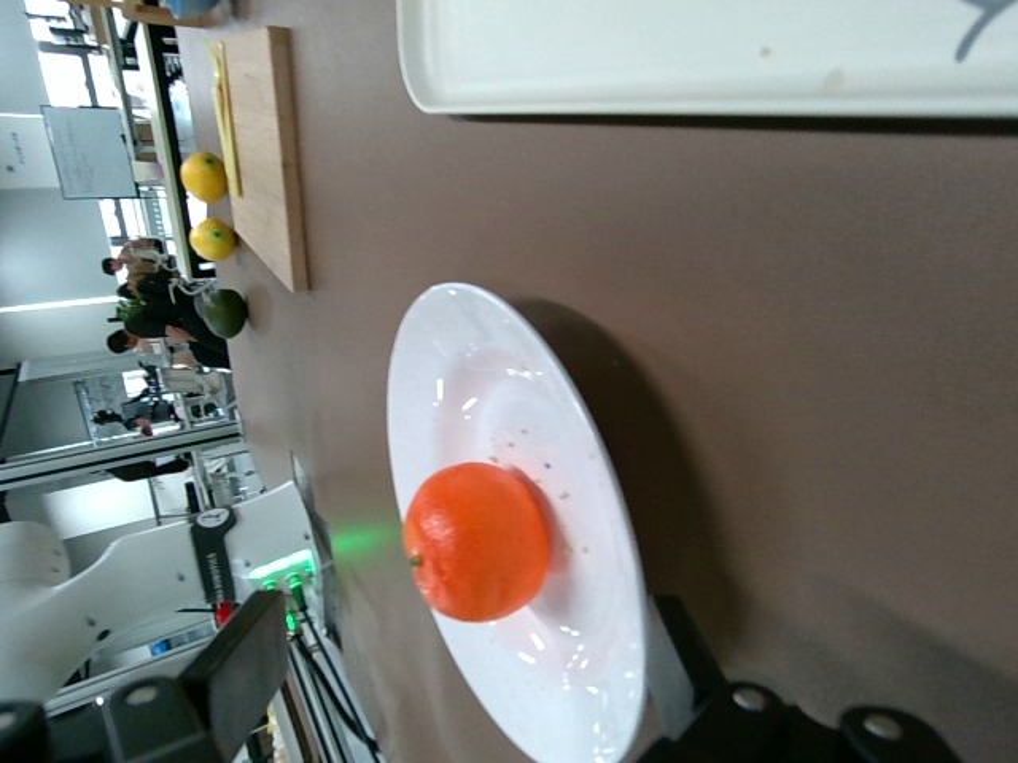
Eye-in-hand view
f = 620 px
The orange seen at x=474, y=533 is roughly 0.065m across.
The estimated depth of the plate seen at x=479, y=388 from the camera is 0.310m.
